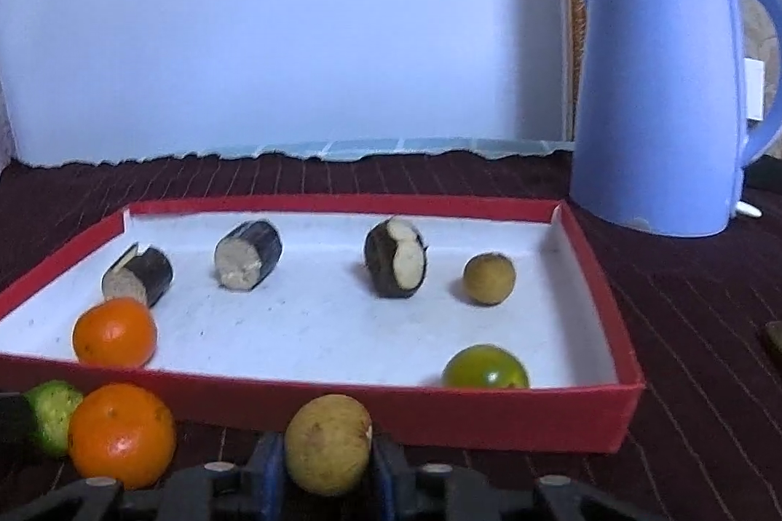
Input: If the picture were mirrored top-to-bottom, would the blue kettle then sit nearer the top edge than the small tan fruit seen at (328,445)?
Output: No.
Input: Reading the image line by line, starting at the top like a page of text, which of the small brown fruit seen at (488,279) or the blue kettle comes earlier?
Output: The blue kettle.
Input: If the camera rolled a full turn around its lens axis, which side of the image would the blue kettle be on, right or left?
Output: Right.
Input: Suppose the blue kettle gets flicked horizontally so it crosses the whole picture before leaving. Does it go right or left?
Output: Left.
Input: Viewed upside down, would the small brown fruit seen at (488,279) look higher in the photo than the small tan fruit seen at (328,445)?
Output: No.
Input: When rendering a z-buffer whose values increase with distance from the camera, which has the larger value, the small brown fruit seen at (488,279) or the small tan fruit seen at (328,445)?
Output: The small brown fruit.
